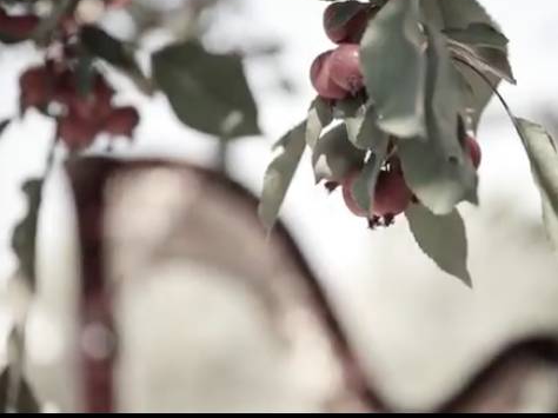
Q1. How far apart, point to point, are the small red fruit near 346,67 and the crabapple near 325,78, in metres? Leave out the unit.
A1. 0.012

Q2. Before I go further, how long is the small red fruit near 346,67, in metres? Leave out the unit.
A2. 0.019

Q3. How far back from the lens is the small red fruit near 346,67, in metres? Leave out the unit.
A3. 0.694

